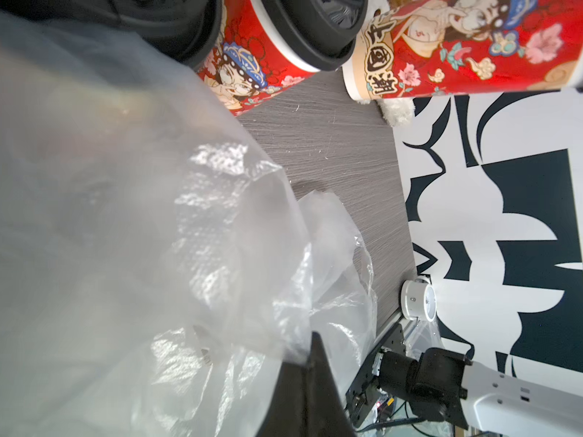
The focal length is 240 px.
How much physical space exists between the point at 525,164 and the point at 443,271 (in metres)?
0.292

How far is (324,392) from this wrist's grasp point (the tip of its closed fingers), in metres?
0.028

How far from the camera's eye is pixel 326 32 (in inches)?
5.27

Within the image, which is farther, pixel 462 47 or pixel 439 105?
pixel 439 105

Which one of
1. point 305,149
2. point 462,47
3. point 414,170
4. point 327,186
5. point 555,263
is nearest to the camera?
point 462,47

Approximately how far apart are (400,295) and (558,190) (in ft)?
1.171

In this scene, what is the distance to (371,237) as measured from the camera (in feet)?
1.601

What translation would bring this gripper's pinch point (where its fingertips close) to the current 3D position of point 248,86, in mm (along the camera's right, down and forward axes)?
(-35, -140, 83)

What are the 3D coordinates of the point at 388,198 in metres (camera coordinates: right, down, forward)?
(0.226, -0.045, 0.556)

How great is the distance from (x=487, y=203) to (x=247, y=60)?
1.999ft

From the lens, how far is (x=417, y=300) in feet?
1.719

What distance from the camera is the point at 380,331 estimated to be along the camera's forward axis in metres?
0.488

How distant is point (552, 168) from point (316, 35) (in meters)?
0.583

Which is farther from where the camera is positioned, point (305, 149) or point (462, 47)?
point (305, 149)

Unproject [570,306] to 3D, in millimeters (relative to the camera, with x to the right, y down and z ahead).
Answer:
(558, 165, 472)

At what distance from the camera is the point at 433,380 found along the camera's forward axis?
1.179ft

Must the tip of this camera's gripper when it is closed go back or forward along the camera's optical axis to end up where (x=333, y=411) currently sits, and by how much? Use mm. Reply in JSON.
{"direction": "back", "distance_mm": 33}

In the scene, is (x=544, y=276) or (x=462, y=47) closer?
(x=462, y=47)

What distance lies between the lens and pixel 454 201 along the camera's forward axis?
1.920 ft

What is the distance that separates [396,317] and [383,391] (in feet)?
0.457

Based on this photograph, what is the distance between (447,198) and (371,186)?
0.790 feet

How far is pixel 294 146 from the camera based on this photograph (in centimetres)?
35.8

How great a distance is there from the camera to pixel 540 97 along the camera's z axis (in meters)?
0.442

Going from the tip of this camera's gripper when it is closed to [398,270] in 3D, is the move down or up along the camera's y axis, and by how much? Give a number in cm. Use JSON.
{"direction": "down", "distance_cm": 6.4}

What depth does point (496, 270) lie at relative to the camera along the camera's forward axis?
0.551m

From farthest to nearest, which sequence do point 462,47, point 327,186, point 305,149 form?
point 327,186 > point 305,149 > point 462,47

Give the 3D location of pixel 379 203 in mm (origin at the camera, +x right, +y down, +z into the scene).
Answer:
(191, -32, 521)
